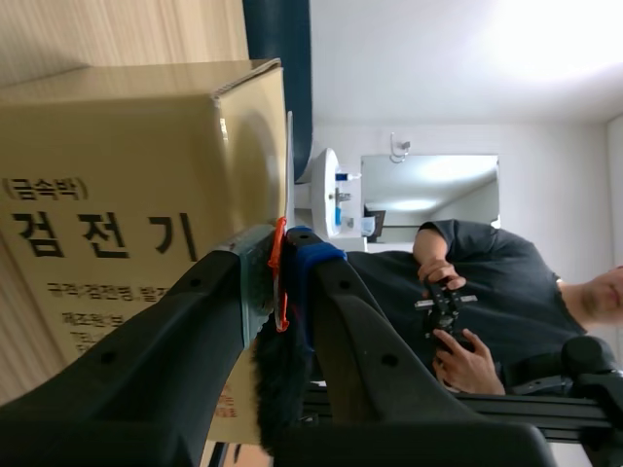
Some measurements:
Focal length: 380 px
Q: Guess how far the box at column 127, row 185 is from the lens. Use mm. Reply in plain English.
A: The depth of the box at column 127, row 185 is 129 mm.
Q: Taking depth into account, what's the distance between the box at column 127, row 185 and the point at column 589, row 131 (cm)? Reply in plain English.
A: Going straight from the box at column 127, row 185 to the point at column 589, row 131 covers 311.5 cm.
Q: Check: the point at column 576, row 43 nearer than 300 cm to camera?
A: yes
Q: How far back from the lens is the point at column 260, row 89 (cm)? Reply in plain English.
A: Seen from the camera, the point at column 260, row 89 lies at a depth of 16.1 cm.
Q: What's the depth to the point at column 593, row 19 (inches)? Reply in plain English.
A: Seen from the camera, the point at column 593, row 19 lies at a depth of 61.2 in.
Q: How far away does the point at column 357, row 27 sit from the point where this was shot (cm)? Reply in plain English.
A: The point at column 357, row 27 has a depth from the camera of 171.2 cm.
